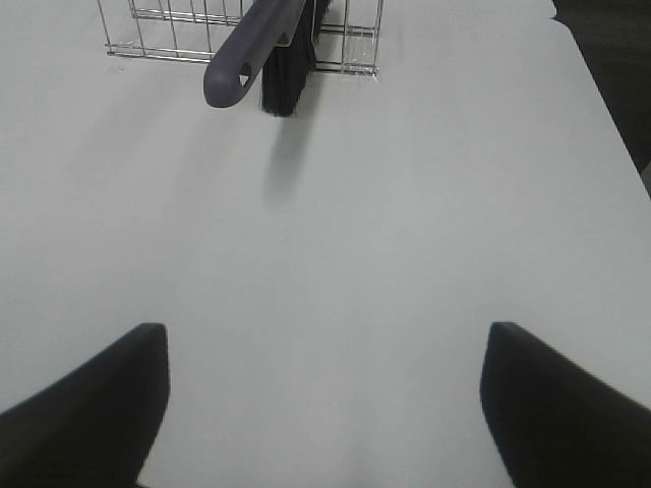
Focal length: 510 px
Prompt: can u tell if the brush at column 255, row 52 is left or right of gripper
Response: Left, that's it.

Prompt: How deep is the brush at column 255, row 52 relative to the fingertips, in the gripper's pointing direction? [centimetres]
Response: About 32.9cm.

